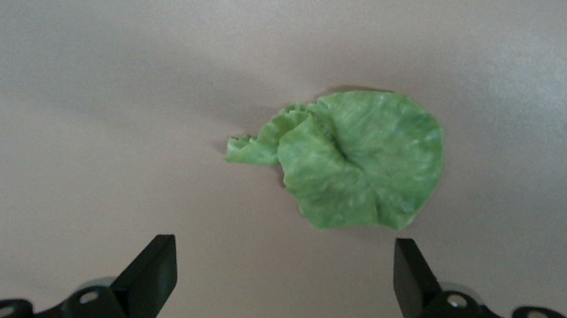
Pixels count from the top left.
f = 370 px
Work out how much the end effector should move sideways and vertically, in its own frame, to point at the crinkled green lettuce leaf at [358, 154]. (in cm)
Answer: 4.4cm to the right, then 2.8cm up.
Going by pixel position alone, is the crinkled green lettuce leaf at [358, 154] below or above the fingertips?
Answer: Above.
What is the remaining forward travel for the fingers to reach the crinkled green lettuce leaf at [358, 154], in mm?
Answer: Around 93mm.
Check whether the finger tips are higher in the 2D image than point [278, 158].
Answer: No.
